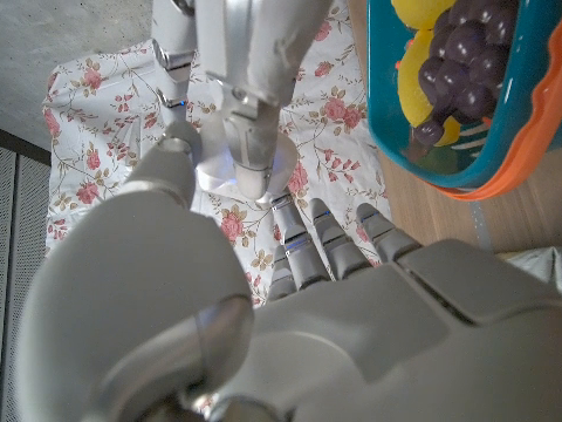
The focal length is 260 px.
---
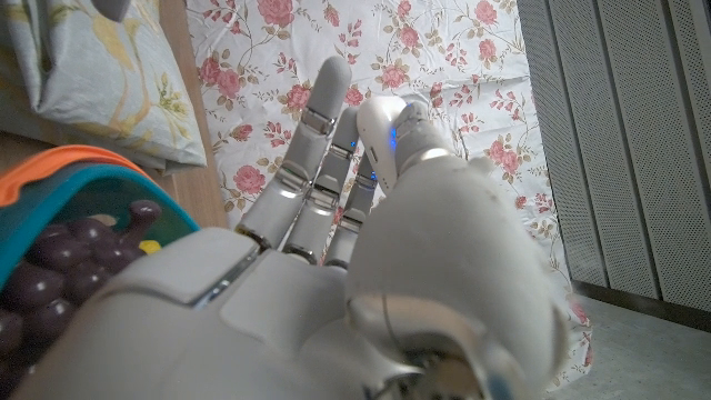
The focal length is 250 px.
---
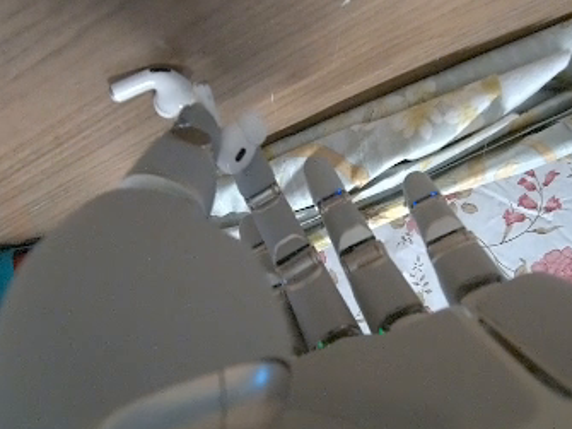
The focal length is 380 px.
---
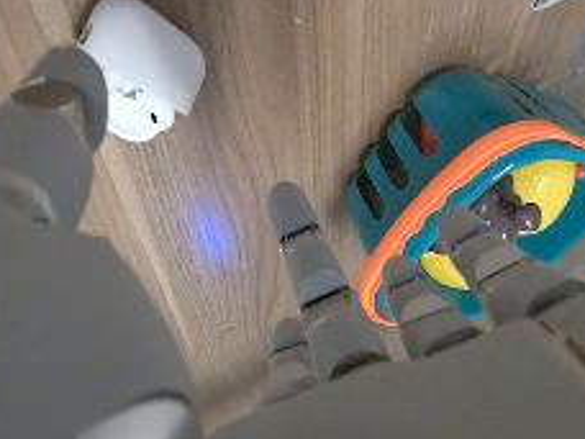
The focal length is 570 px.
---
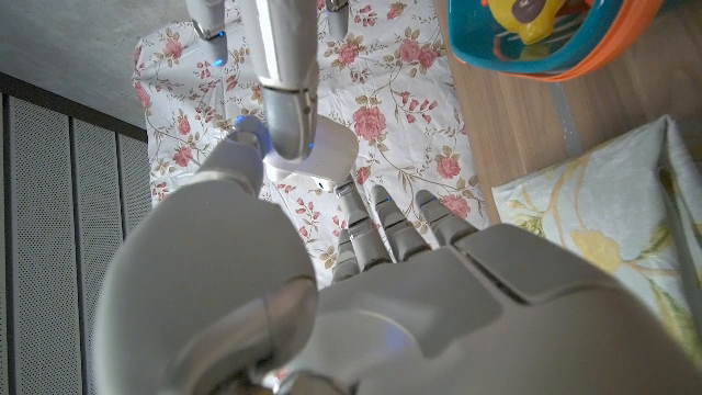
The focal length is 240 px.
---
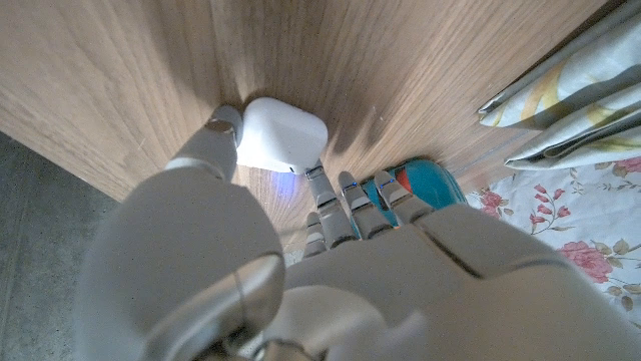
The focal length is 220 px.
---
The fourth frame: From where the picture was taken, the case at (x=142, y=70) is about 23.9 centimetres away.
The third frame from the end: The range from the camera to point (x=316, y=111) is 35.0 centimetres.
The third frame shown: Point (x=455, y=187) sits 22.8 centimetres from the camera.
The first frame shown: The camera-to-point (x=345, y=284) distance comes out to 7.5 centimetres.
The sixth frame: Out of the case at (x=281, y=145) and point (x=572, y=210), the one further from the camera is point (x=572, y=210).
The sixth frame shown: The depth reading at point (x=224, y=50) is 9.9 centimetres.
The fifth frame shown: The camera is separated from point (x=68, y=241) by 104.9 centimetres.
